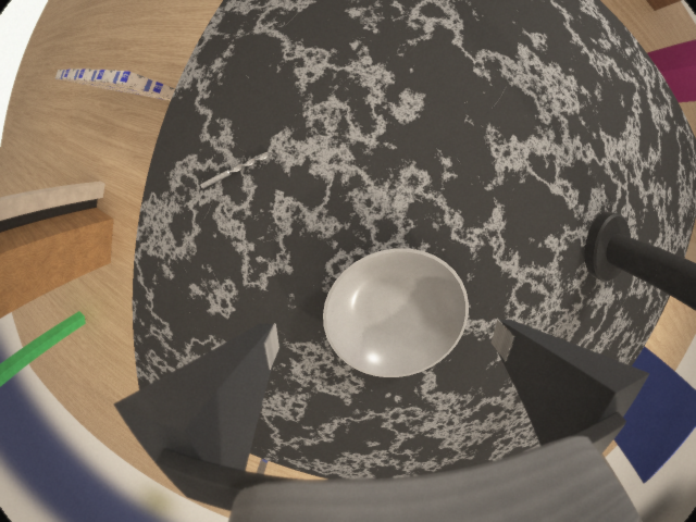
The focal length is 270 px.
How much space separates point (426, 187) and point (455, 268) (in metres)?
0.09

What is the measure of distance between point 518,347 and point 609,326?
0.39m

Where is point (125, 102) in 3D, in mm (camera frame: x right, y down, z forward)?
(-1174, -835, 866)

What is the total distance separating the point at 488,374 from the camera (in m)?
0.29

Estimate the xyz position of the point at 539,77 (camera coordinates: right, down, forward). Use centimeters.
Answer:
(20.9, -19.9, 18.5)

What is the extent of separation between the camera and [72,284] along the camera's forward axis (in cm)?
121.8

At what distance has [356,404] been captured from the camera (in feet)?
1.02

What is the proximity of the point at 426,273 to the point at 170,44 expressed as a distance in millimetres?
1539

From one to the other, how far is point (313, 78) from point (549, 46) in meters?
0.28

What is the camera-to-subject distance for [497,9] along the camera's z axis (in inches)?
6.44

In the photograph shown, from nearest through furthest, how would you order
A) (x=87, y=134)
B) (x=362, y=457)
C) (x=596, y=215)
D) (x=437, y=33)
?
(x=437, y=33) → (x=596, y=215) → (x=362, y=457) → (x=87, y=134)

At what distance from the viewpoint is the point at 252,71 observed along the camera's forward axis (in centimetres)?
20.5

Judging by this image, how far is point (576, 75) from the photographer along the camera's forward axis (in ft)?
0.57

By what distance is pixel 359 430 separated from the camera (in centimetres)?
32.7

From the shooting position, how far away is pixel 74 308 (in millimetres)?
1284

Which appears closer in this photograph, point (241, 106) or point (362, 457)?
point (241, 106)

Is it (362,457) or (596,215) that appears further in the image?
(362,457)
